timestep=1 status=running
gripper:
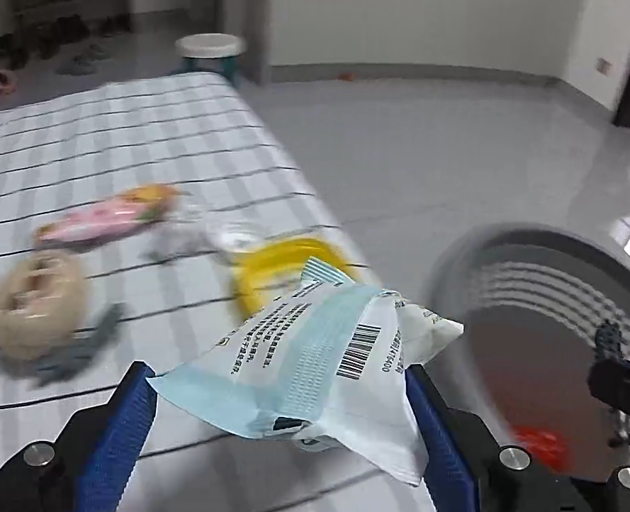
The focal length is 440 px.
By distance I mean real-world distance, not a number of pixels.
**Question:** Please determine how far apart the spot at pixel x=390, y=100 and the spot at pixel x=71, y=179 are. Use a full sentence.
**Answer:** The spot at pixel x=390, y=100 and the spot at pixel x=71, y=179 sit about 1.56 m from each other.

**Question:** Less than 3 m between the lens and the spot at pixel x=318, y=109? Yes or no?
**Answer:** Yes.

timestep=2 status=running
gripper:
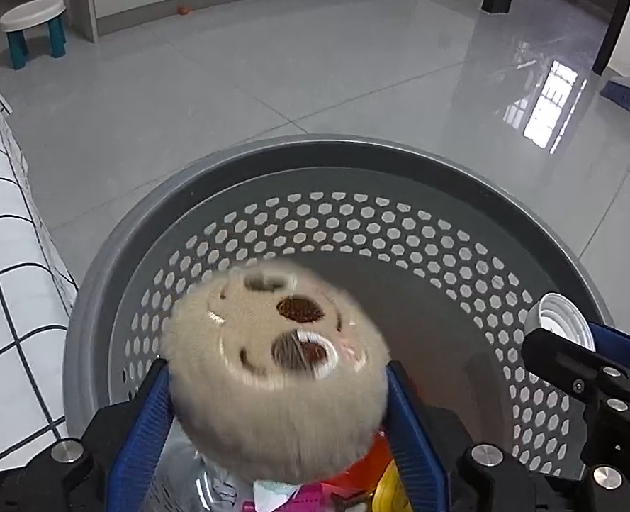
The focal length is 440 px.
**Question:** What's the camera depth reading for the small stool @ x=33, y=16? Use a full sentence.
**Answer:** Looking through the camera, the small stool @ x=33, y=16 is about 1.08 m away.

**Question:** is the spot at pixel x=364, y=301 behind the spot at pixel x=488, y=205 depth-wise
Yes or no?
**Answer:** Yes.

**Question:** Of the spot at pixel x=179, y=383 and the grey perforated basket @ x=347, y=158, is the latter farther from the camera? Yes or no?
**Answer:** Yes.

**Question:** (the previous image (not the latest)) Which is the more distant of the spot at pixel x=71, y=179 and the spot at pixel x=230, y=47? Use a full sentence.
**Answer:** Seen from the camera, of the spot at pixel x=71, y=179 and the spot at pixel x=230, y=47 the further one is the spot at pixel x=230, y=47.

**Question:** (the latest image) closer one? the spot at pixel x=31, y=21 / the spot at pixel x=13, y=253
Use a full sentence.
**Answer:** Between the spot at pixel x=31, y=21 and the spot at pixel x=13, y=253, the one that comes first in depth is the spot at pixel x=13, y=253.

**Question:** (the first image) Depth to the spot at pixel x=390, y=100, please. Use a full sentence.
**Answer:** The spot at pixel x=390, y=100 appears at a camera distance of 1.71 m.

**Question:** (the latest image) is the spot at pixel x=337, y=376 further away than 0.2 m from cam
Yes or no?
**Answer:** No.

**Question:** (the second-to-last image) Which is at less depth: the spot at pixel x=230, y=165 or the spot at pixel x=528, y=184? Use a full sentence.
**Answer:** Between the spot at pixel x=230, y=165 and the spot at pixel x=528, y=184, the one more in the foreground is the spot at pixel x=230, y=165.

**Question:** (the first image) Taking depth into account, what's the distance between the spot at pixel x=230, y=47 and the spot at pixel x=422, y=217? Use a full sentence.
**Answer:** The distance of the spot at pixel x=230, y=47 from the spot at pixel x=422, y=217 is about 0.97 m.

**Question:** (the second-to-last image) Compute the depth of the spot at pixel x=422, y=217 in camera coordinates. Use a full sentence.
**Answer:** From the lens, the spot at pixel x=422, y=217 is about 1.13 m away.

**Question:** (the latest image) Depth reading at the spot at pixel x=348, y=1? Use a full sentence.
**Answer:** The spot at pixel x=348, y=1 is at a depth of 1.82 m.

